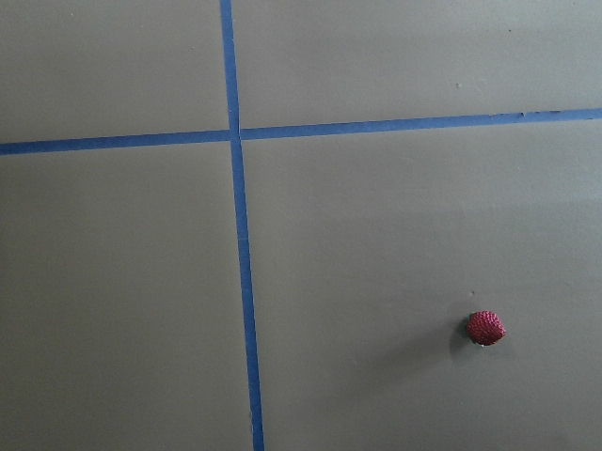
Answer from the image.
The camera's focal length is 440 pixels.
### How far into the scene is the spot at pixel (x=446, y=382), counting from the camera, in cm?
Approximately 39.7 centimetres.

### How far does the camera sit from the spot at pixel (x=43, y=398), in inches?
Approximately 14.7 inches.

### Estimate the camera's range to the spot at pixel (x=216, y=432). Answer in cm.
Approximately 38.4 centimetres.

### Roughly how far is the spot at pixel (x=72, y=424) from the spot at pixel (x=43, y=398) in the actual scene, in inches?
Approximately 1.3 inches.

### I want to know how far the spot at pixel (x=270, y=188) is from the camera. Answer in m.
Approximately 0.387 metres.

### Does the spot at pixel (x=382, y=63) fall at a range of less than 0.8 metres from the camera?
Yes.

